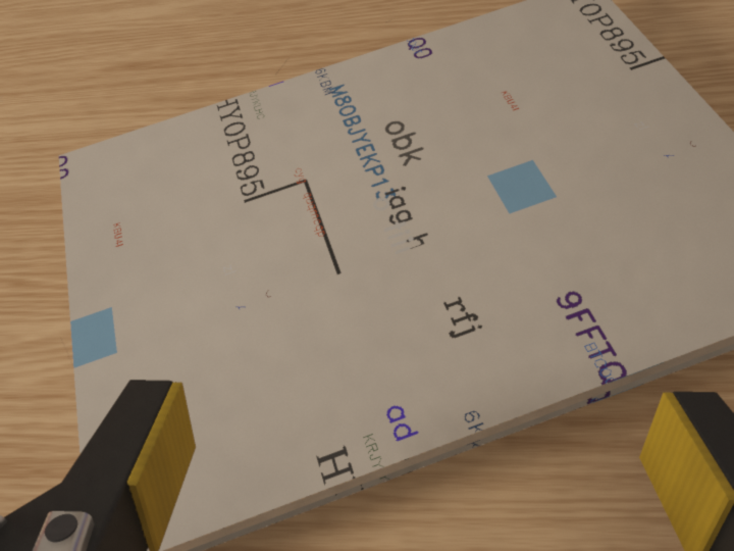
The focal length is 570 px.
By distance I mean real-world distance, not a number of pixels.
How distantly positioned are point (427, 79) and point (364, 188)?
0.056 m

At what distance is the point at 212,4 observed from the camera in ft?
0.961

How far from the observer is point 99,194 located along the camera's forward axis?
0.213 metres

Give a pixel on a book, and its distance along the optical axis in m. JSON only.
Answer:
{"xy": [402, 256], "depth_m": 0.184}

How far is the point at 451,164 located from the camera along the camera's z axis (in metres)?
0.200

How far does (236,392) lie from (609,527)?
11.1 centimetres

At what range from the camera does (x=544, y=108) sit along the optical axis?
0.679 feet

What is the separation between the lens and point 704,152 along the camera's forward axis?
190mm

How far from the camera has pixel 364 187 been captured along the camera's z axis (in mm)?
199

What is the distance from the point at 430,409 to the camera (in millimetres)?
159

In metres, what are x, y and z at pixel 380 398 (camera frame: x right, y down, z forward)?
(0.004, 0.035, 0.162)

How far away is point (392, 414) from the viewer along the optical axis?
6.28 inches

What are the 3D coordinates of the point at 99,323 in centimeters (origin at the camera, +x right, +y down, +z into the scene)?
(-8.7, 1.6, 18.5)

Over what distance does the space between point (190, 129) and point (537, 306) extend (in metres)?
0.147

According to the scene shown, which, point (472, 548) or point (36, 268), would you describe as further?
point (36, 268)

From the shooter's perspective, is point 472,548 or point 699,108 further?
point 699,108

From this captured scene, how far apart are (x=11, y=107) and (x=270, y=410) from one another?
0.214 metres
